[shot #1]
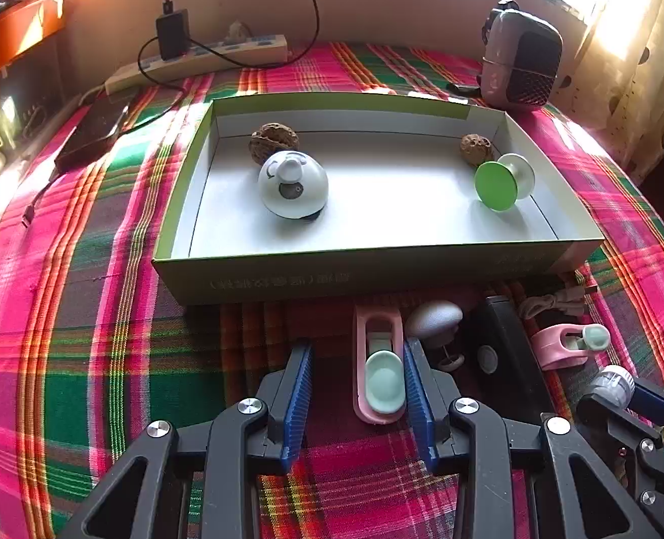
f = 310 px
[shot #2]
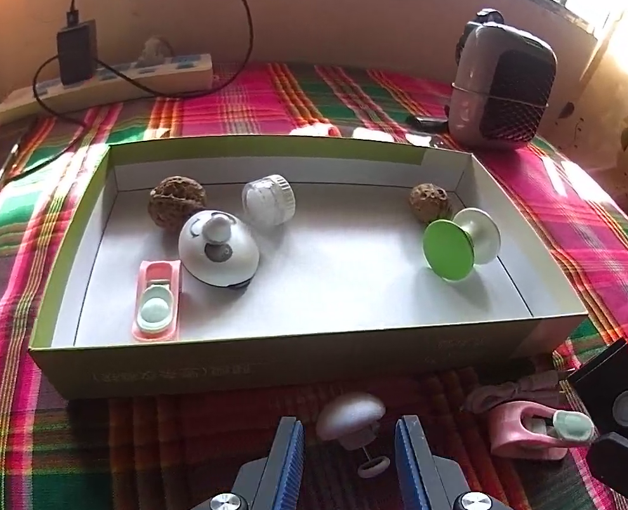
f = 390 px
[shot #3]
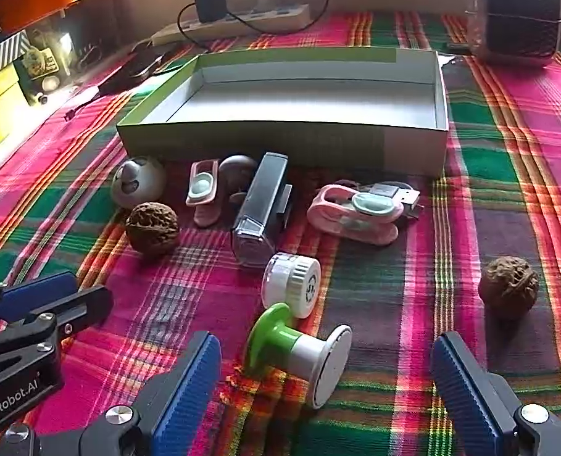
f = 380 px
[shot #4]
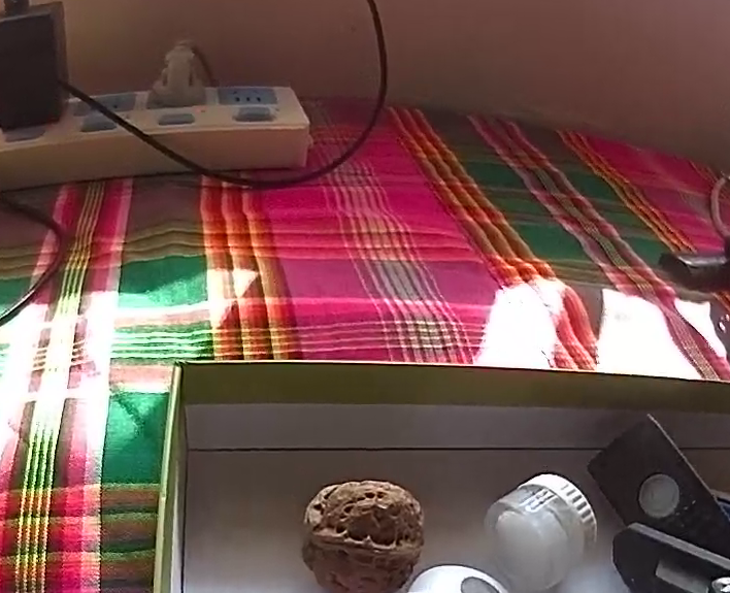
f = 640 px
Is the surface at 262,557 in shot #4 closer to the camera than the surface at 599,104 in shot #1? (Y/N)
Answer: Y.
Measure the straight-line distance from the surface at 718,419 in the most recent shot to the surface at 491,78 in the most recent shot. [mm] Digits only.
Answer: 339
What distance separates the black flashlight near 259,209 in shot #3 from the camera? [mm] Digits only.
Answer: 191
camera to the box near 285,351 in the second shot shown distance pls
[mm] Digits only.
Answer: 130
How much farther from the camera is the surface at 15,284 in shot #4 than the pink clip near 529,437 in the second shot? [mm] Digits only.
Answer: 116
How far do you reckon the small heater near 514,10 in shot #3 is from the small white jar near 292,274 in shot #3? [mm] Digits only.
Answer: 373
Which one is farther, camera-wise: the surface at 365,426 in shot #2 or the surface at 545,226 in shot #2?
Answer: surface at 545,226 in shot #2
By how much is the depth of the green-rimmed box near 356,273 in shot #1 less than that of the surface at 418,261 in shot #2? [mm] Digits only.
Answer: 89
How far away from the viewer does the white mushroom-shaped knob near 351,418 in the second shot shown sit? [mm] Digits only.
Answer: 119
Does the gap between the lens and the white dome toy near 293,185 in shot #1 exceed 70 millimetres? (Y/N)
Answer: Y.
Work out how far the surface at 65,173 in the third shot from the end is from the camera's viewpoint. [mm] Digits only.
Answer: 248
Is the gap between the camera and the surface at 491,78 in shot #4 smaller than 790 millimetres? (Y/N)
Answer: Y.
